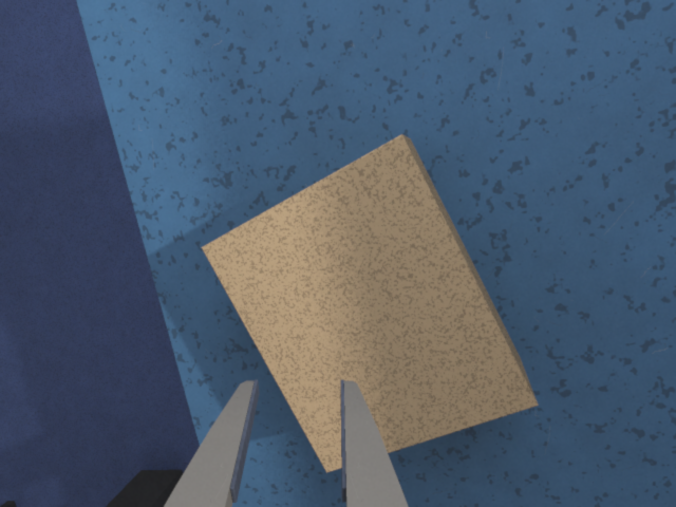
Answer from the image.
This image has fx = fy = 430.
For the spot at pixel 61,175 and the spot at pixel 621,210, whose distance to the camera is larger?
Answer: the spot at pixel 61,175
Depth of the box at 372,306 from the viewer? No need to be exact.
Answer: 23 centimeters
I'm trying to figure out if the spot at pixel 543,363 or the spot at pixel 142,269 is closer to the camera. Which?
Answer: the spot at pixel 543,363
Distance of the spot at pixel 602,490 from the lens? No need to be exact.
Answer: 28 centimeters
Along the viewing direction, how far away is the spot at pixel 116,466? No need to be exact.
Answer: 138 centimeters
How much is the distance from the box at 372,306 to the spot at pixel 116,466? No need to be exact.
Answer: 151 centimeters
